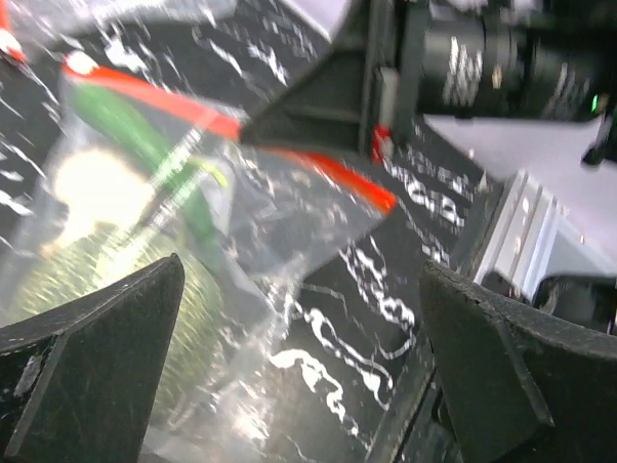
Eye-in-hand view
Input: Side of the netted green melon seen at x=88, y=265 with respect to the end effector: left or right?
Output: Left.
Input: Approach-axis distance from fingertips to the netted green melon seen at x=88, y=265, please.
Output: 0.091 m.
